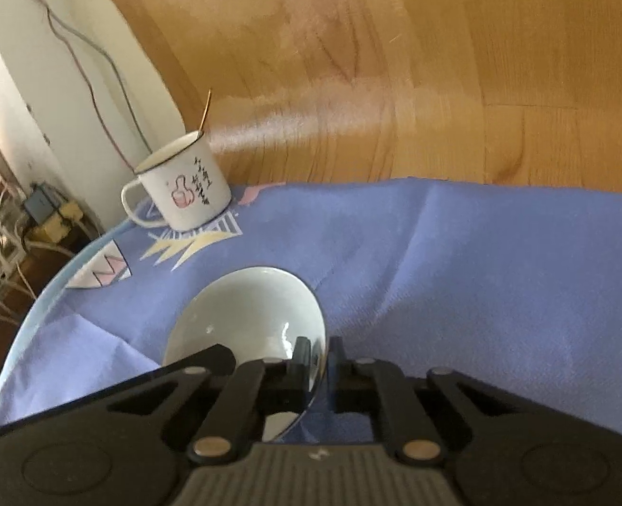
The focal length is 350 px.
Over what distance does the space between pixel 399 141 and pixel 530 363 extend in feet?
0.80

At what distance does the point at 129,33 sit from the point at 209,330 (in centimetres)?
47.5

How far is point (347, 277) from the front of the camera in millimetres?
230

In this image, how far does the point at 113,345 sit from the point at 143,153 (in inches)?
16.55

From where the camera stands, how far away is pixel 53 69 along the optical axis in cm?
39.4

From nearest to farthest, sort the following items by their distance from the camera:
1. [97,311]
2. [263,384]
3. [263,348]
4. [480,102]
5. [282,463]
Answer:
[282,463]
[263,384]
[263,348]
[480,102]
[97,311]

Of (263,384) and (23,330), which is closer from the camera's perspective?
(263,384)

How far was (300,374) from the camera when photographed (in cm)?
9.7

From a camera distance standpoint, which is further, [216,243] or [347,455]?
[216,243]

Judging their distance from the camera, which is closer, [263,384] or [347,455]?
[347,455]

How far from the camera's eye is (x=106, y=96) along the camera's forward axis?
1.605ft

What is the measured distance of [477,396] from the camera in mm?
73

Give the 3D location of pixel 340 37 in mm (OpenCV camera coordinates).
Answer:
(28, -209, 297)

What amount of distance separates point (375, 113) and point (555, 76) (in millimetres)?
182

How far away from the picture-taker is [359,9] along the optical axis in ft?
0.88

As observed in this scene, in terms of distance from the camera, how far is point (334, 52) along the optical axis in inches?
12.26

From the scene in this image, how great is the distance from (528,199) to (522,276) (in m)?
0.08

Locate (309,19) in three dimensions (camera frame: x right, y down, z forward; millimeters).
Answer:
(-2, -230, 294)

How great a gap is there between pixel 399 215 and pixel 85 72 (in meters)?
0.55

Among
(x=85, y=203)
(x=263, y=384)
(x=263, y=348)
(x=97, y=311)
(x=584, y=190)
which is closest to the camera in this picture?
(x=263, y=384)

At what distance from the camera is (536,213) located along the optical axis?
208mm

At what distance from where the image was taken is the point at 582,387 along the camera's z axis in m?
0.11

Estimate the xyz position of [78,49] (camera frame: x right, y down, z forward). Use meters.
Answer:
(-0.378, -0.333, 0.412)
